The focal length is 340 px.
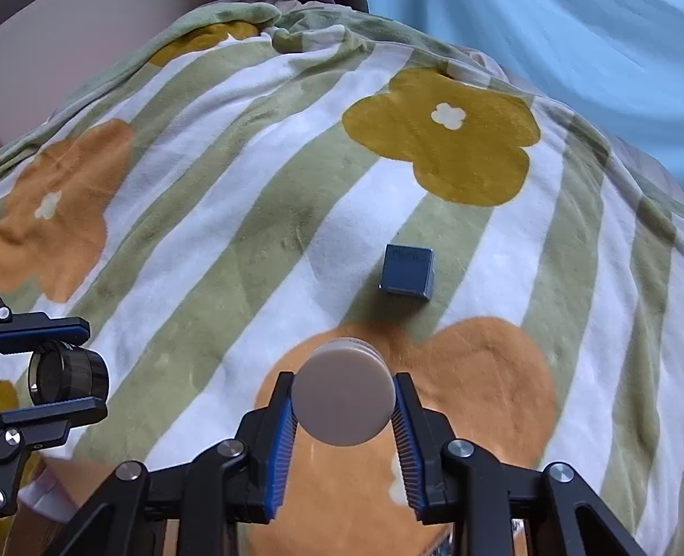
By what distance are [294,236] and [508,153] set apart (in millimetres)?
265

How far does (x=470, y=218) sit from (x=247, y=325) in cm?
22.8

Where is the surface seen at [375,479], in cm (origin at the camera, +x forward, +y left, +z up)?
(21.3, -2.4, -14.3)

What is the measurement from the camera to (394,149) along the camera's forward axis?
35.0 cm

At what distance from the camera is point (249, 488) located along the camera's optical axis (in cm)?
6.7

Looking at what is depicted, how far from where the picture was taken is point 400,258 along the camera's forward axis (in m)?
0.257

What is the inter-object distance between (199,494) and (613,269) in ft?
1.352

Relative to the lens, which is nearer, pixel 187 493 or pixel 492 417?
pixel 187 493

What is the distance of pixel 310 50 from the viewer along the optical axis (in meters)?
0.428

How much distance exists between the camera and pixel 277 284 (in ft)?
0.948

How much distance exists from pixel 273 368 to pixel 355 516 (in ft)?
0.425

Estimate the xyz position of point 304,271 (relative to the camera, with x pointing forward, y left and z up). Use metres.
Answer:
(0.293, 0.032, 0.006)

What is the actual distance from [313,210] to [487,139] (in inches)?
9.00

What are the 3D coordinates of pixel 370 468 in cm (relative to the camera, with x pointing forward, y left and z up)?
(21.8, -2.1, -13.7)

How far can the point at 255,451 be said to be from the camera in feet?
0.250

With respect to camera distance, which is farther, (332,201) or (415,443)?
(332,201)

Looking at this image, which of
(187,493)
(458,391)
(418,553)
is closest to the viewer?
(187,493)

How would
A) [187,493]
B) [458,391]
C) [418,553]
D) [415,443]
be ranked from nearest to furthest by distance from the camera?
[187,493] < [415,443] < [418,553] < [458,391]

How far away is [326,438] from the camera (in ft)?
0.317

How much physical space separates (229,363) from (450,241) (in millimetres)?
220

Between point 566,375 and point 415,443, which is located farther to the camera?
point 566,375

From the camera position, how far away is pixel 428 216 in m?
0.314

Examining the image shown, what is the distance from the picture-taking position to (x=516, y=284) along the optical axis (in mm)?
284
